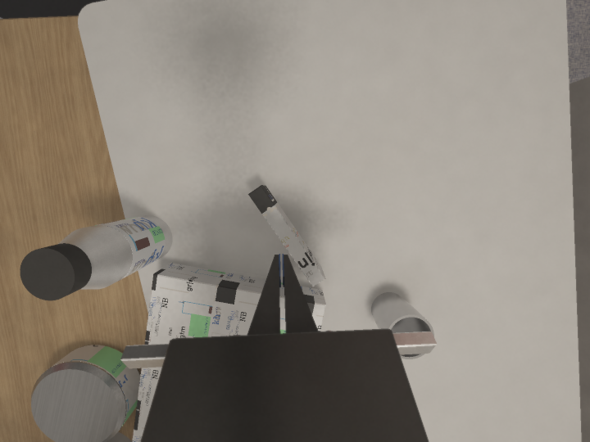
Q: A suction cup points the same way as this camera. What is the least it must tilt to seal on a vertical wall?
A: 83°
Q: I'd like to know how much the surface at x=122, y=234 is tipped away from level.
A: 90°
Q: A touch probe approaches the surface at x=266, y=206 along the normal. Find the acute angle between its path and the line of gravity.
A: 0°
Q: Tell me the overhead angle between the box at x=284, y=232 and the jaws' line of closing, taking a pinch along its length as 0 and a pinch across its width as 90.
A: 57°
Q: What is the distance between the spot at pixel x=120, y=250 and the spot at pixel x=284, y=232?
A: 115 millimeters
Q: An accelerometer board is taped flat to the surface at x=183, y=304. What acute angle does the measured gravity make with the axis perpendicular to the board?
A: 0°
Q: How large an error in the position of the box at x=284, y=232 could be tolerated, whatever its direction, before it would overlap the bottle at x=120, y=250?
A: 86 millimeters
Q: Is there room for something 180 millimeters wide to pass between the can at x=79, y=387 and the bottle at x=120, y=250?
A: no
